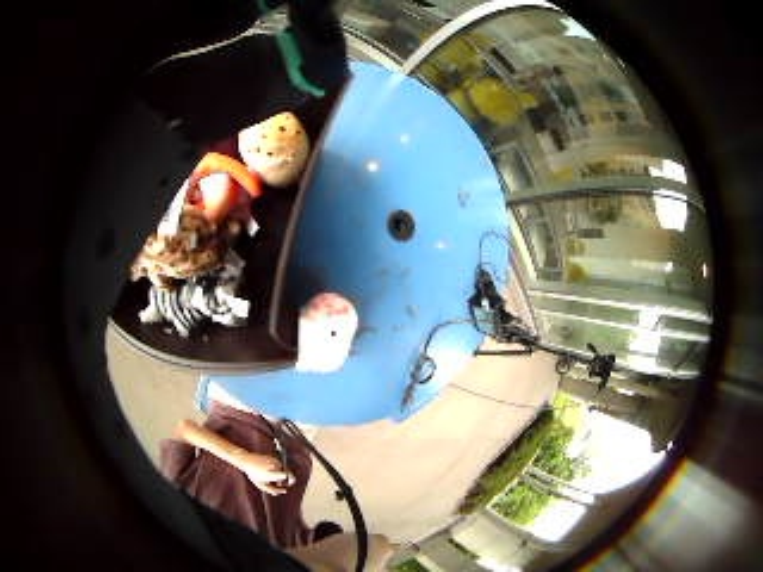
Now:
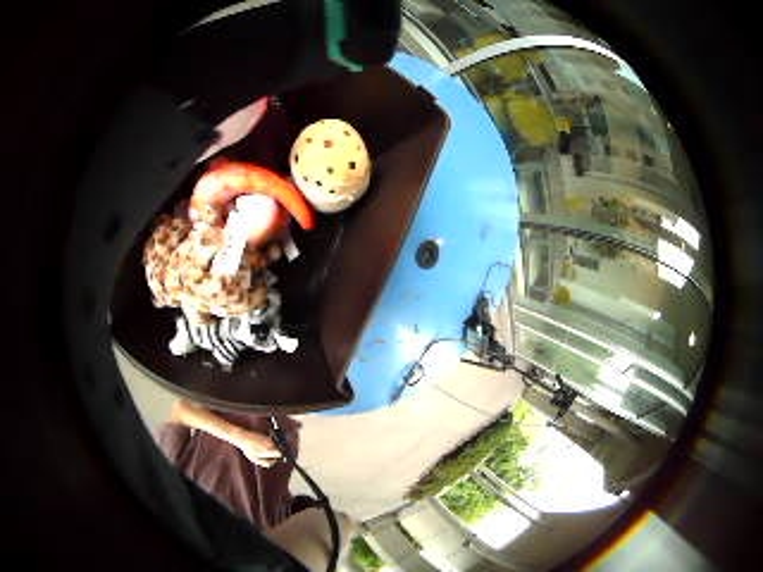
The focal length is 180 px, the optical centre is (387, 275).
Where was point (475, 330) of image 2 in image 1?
[481, 305]
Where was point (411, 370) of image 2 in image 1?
[417, 364]
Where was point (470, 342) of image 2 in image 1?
[480, 320]
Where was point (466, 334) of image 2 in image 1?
[473, 313]
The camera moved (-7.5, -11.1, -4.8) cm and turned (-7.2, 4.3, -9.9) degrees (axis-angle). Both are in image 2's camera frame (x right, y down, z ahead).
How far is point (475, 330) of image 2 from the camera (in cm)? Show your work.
Same point in image 1: (481, 305)
Lens distortion: too large to triangulate
Depth ~ 58.6 cm
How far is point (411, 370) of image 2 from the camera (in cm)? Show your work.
Same point in image 1: (417, 364)
Lens distortion: too large to triangulate
Depth ~ 54.1 cm
